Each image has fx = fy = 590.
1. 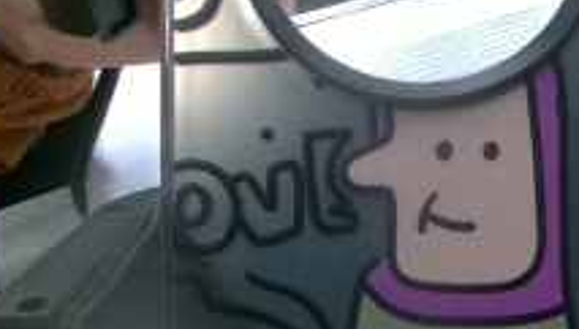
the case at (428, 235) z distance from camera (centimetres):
7.4
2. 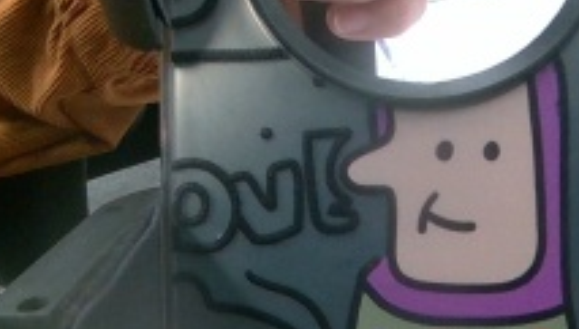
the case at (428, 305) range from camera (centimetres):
7.4
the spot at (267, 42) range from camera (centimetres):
7.8
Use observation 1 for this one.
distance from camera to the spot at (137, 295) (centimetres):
7.9
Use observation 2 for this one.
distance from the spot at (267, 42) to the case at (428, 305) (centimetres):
4.0
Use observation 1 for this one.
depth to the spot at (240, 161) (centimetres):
7.9
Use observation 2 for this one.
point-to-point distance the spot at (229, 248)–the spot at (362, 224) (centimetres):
1.8
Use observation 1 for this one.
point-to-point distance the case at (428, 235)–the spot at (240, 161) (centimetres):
2.6
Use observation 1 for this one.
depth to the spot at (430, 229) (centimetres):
7.4
